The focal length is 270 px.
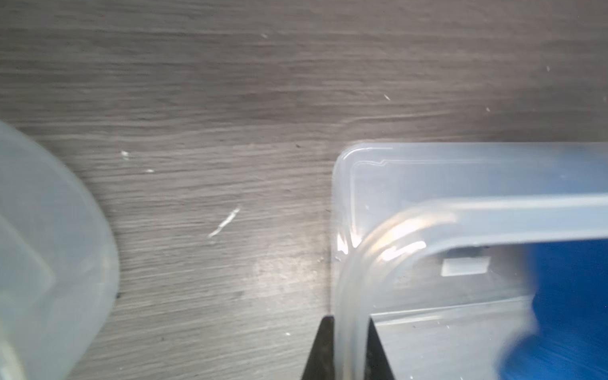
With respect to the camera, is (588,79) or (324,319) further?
(588,79)

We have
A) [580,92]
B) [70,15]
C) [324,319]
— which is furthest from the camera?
[580,92]

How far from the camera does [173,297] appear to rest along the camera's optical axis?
17.1 cm

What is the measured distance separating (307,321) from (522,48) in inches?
8.18

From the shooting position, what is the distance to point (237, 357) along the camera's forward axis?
189 mm

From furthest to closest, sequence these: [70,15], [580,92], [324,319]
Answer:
[580,92] → [70,15] → [324,319]

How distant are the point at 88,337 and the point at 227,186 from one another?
0.12 m

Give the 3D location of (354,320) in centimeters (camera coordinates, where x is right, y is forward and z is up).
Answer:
(1.6, 8.3, -3.8)

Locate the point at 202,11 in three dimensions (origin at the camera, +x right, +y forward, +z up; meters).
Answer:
(-0.045, 0.126, 0.076)

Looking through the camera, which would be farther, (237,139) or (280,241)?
(280,241)

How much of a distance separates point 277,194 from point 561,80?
188 mm

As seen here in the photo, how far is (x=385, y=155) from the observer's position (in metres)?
0.15

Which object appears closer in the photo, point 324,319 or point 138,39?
point 324,319

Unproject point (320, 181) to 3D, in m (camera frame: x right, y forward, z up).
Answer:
(0.011, 0.155, 0.005)

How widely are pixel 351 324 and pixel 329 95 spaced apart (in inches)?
4.08

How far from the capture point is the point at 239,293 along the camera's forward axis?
0.17 metres

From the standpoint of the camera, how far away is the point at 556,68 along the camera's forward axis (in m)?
0.14

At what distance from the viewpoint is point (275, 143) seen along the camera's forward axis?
0.481ft

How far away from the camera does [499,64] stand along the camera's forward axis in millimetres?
139

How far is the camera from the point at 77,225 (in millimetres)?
151

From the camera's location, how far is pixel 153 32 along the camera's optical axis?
0.13 m

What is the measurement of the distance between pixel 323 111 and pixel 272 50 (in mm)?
37

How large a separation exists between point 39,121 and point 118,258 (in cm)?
7.0
